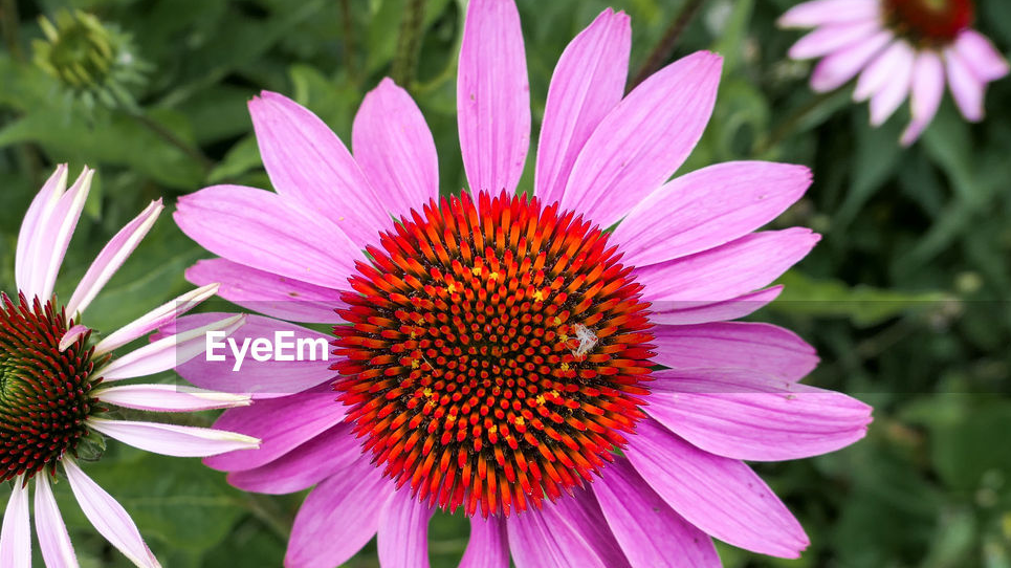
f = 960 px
**Question:** quick q: the spiky orange disc floret seen at (492, 353) under 6 in from the cam?
**Answer:** yes

**Question:** Is the pink coneflower seen at (519, 349) less than 4 in out from the lens?
**Answer:** no

**Question:** Give me the depth of pixel (708, 264). Round it.
**Answer:** 5 in from the camera.

**Question:** Tell me the distance from the viewpoint to the pink petal seen at (753, 415). Round it.
**Answer:** The pink petal seen at (753, 415) sits about 5 in away.

**Question:** The small pink coneflower in background seen at (19, 395) is how far from the camera? Round it.
**Answer:** I'd estimate 5 in.

**Question:** Can you tell how far pixel (400, 507) is from the camera? Round it.
**Answer:** About 5 in from the camera.

